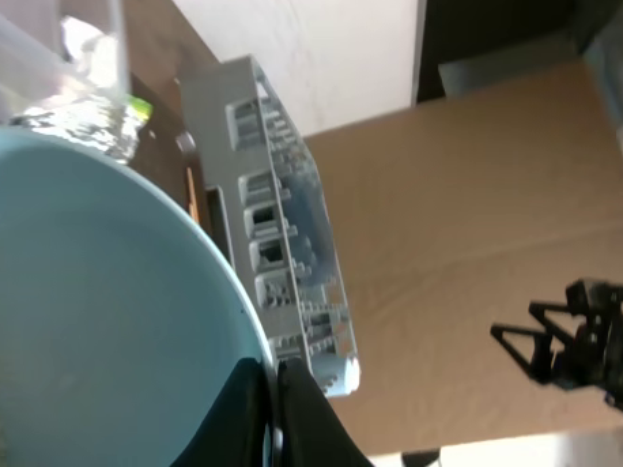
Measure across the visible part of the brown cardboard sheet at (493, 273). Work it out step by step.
True size ≈ 80.9 cm
Edges: (472, 94), (513, 435)
Size in the image = √((513 − 472)² + (435 − 94)²) = 343 px
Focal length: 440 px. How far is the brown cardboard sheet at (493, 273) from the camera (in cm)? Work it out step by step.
Distance = focal length × true size ÷ size in the image = 440 × 80.9 ÷ 343 = 103.8 cm
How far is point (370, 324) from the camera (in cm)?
109.4
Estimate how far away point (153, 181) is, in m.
0.431
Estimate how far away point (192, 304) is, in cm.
10.6
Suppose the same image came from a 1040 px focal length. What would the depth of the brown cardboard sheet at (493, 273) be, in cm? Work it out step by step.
Distance = focal length × true size ÷ size in the image = 1040 × 80.9 ÷ 343 = 245.3 cm
